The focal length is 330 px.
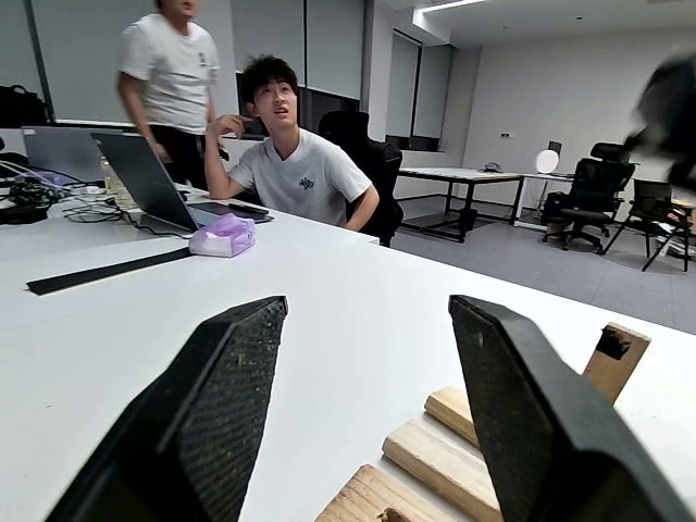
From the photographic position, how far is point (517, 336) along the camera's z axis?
0.218ft

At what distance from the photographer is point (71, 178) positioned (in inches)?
42.27

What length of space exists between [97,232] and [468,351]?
931 millimetres

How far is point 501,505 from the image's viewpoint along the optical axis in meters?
0.069

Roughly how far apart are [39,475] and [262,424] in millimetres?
276

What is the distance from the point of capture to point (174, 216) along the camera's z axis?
819 mm

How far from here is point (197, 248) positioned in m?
0.670

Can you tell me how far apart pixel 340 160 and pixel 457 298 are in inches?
43.98

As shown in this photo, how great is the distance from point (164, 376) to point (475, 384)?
68 mm

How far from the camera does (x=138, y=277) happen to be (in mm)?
552

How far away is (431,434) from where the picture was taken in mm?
263

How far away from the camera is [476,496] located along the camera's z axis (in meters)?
0.216

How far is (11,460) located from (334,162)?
1.053m

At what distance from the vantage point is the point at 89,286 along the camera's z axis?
50.7 centimetres

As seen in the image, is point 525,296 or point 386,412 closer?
point 386,412

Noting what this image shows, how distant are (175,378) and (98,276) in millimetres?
619

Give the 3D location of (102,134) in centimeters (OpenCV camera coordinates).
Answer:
(-60.3, -34.9, 77.9)

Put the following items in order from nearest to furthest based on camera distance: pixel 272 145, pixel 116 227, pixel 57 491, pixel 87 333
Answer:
pixel 57 491
pixel 87 333
pixel 116 227
pixel 272 145

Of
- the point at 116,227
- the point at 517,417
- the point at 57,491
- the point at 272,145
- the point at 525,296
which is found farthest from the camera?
the point at 272,145

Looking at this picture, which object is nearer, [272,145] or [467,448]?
[467,448]

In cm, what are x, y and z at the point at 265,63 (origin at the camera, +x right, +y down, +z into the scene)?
(-27.9, -66.2, 100.2)

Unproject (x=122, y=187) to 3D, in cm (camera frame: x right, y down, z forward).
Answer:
(-66.2, -26.5, 92.8)

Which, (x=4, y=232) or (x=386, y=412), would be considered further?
(x=4, y=232)
